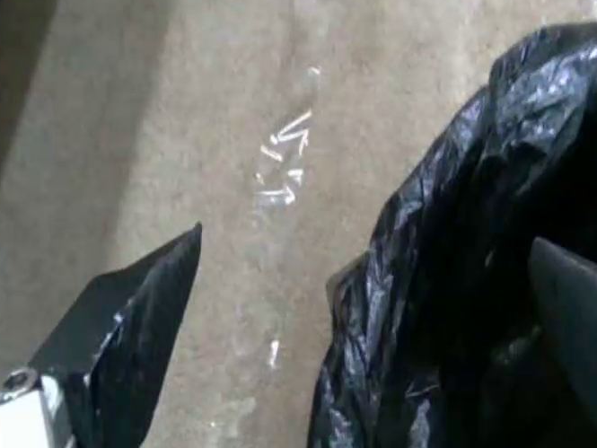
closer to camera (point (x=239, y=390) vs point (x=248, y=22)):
point (x=239, y=390)
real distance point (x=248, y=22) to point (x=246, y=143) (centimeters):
11
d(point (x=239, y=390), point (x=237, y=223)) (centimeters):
12
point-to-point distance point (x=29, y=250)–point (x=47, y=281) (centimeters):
3
